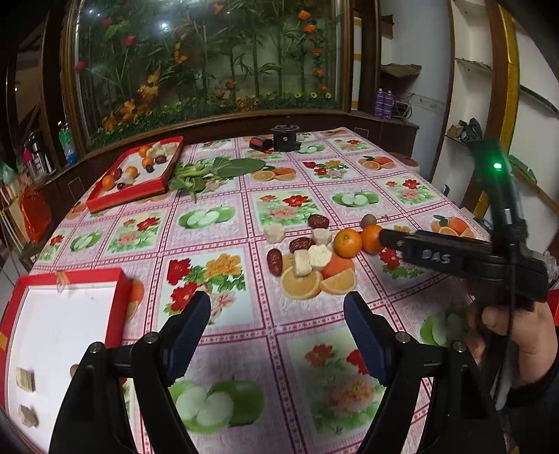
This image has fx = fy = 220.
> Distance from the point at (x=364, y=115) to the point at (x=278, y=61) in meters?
They're about 0.597 meters apart.
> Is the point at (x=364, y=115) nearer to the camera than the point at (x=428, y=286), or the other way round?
The point at (x=428, y=286), I think.
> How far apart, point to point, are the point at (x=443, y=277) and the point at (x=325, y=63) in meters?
1.277 meters or so.
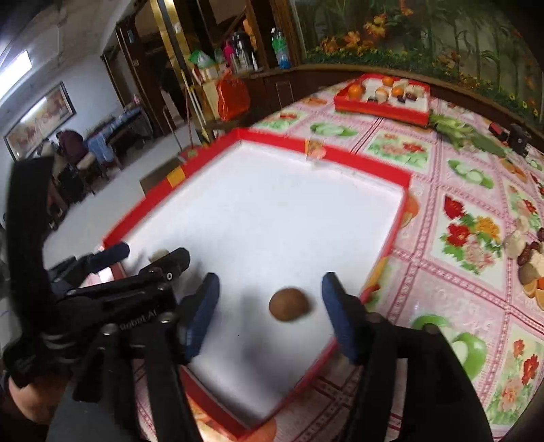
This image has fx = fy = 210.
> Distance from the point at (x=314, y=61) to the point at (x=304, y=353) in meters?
They're about 1.319 meters apart.
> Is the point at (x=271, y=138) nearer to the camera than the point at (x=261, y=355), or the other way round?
The point at (x=261, y=355), I think.
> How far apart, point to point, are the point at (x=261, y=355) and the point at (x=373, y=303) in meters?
0.077 meters or so.
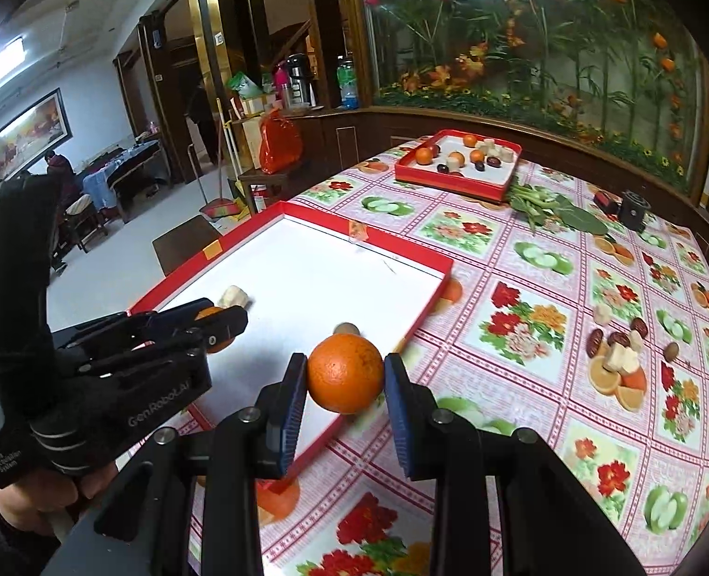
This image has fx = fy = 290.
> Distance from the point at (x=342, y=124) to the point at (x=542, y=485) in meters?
They're about 1.390 meters apart.
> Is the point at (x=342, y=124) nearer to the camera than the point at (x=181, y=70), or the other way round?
The point at (x=342, y=124), I think.
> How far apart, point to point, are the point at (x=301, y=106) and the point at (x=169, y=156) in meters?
2.233 meters or so.
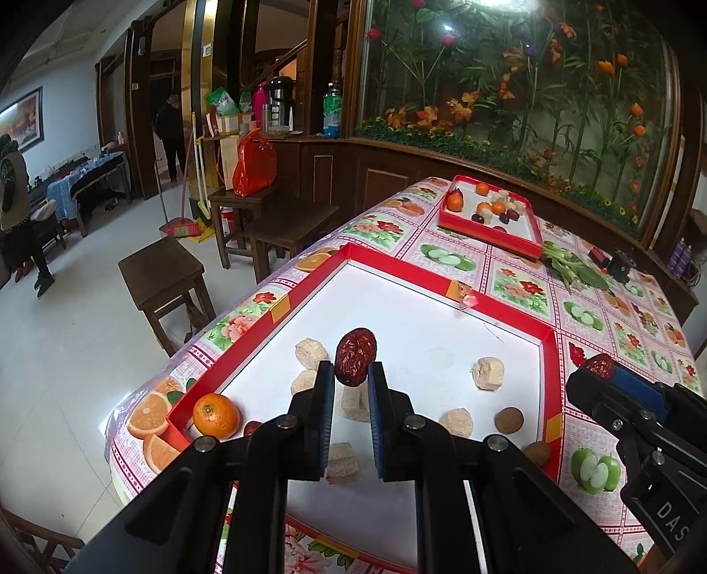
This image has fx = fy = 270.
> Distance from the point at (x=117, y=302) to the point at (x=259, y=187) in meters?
They're about 1.005 meters apart.
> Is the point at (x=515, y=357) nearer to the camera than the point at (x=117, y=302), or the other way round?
The point at (x=515, y=357), I think.
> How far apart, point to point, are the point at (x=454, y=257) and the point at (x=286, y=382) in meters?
0.257 meters or so.
